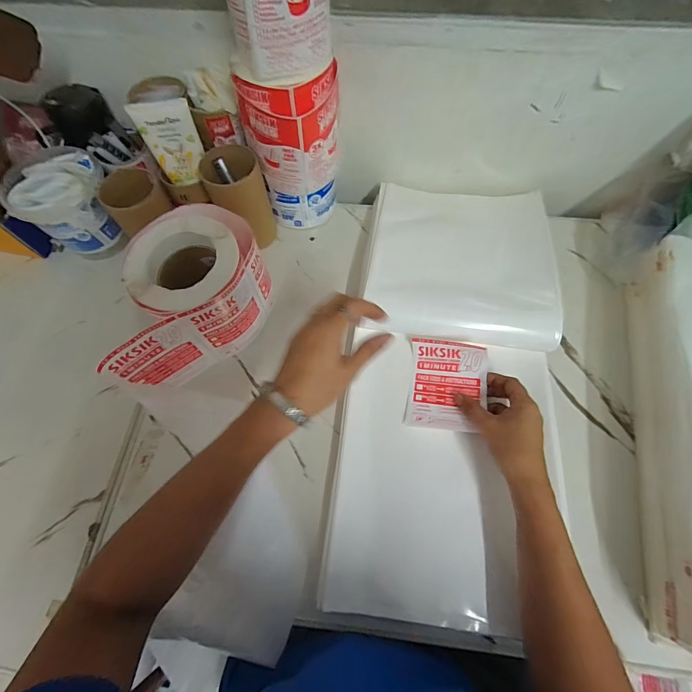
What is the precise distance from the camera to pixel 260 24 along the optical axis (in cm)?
32.2

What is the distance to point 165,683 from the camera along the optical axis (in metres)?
0.69

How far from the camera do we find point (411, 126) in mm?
510

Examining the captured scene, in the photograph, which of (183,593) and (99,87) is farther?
(99,87)

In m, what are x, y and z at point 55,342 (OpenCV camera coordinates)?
(-0.424, -0.005, 0.487)

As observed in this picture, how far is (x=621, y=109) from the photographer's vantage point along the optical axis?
1.469 feet

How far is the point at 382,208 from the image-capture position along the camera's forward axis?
528 millimetres

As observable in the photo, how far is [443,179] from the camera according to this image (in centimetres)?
57.4

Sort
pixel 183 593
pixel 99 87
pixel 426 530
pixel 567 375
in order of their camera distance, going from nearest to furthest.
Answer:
pixel 183 593 < pixel 426 530 < pixel 567 375 < pixel 99 87

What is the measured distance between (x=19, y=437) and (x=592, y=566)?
2.367 feet

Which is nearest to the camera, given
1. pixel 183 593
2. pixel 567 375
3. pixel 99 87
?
pixel 183 593

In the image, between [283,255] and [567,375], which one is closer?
[567,375]

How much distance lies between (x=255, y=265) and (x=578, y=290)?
0.48 metres

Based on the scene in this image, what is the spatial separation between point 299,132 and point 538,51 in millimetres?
306

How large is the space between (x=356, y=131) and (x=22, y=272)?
59.7 centimetres

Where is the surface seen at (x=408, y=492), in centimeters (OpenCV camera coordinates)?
(7.3, 17.2, 39.0)

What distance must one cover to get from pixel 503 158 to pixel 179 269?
50.3cm

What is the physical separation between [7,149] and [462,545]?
0.90 m

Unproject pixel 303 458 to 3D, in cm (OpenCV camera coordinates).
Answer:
(-5.4, 14.2, 42.2)

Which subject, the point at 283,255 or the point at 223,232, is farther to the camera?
the point at 283,255

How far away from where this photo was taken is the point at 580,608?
288mm

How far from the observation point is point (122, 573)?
9.68 inches

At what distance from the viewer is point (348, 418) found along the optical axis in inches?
16.26
